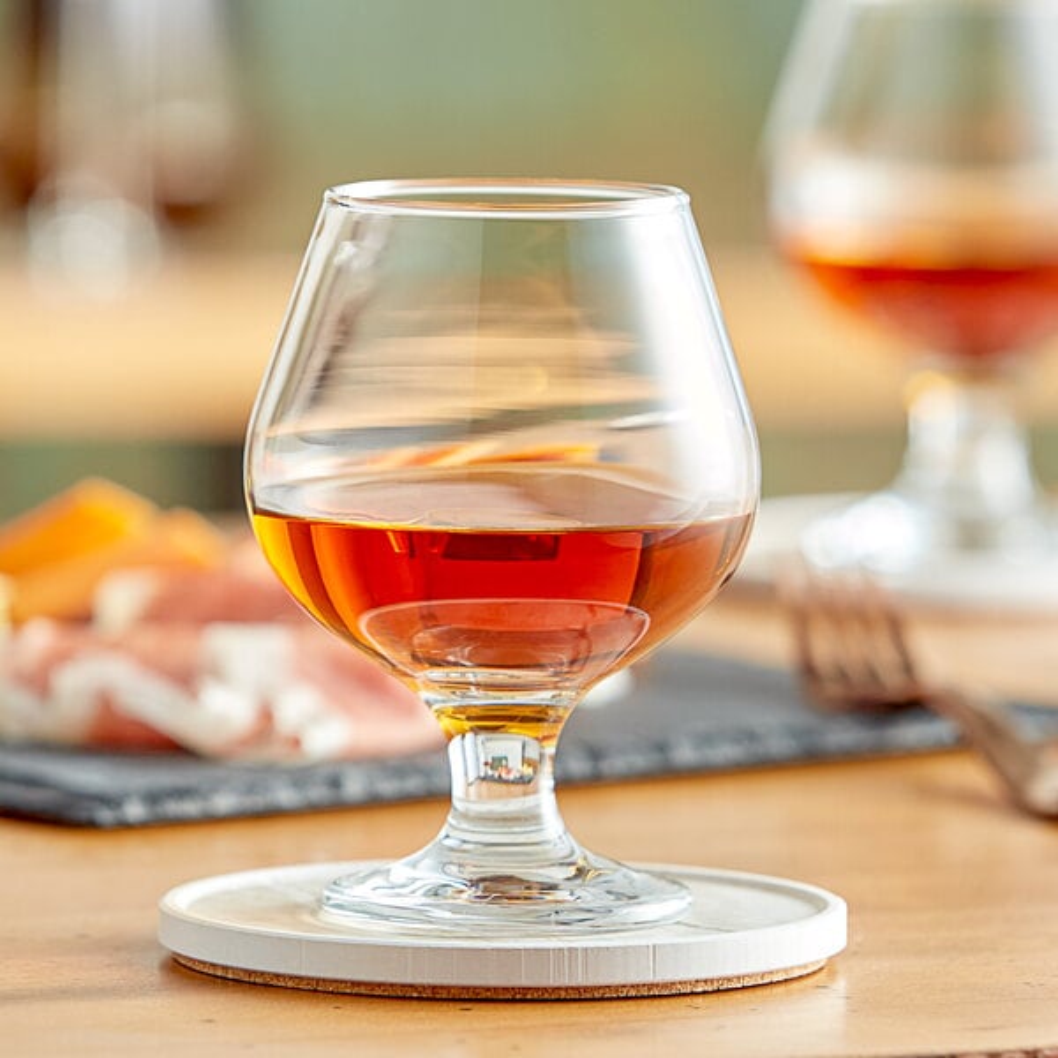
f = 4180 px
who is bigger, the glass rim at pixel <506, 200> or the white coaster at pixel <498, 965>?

white coaster

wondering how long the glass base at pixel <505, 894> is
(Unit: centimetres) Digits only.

5.4

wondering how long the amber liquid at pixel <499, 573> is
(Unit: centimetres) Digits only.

6.6

